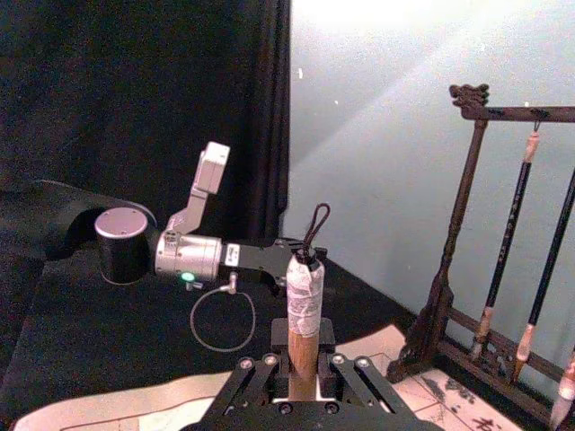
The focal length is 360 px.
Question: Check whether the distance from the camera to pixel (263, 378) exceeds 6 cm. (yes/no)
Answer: yes

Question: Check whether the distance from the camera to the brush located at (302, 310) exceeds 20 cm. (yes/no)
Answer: no

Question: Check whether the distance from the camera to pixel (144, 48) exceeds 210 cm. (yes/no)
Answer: no

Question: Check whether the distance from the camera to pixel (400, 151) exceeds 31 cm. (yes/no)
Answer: yes

